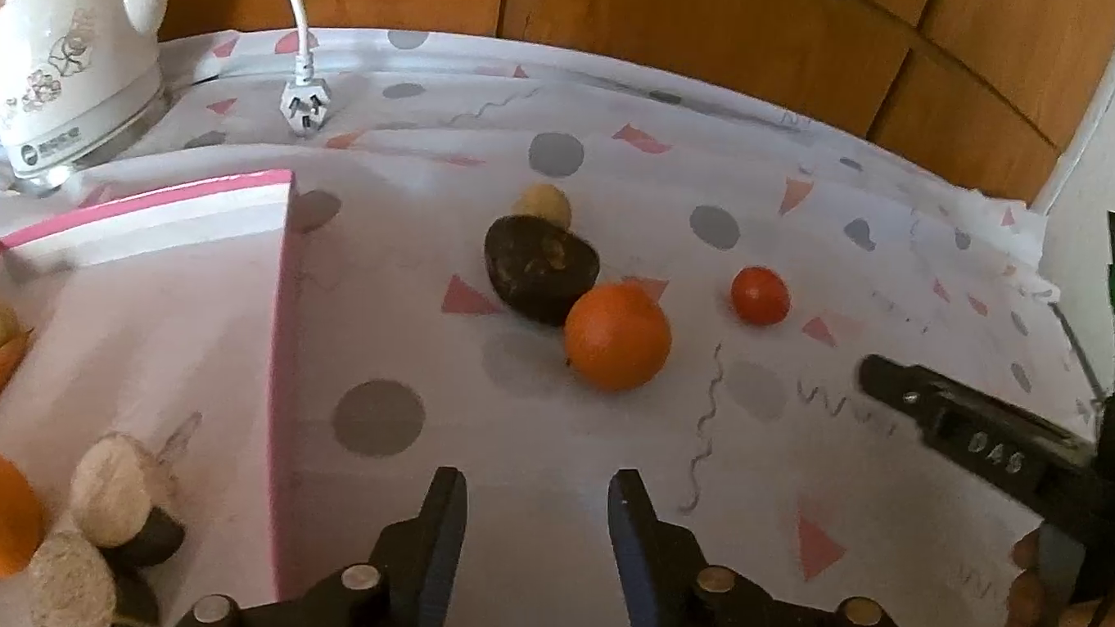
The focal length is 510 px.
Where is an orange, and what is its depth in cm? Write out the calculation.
Pixel: (618, 334)
Edge pixels: (579, 299), (655, 375)
Size in the image = sqrt((655 - 579)^2 + (375 - 299)^2) = 107 px
Physical size: about 3.8 cm
Distance from the camera = focal length * physical size / size in the image = 510 * 3.8 / 107 = 18.1 cm
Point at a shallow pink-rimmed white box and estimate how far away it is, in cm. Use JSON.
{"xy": [154, 304], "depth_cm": 16.8}
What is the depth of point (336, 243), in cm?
20.8
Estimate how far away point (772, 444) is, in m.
0.187
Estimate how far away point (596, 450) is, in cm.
16.9
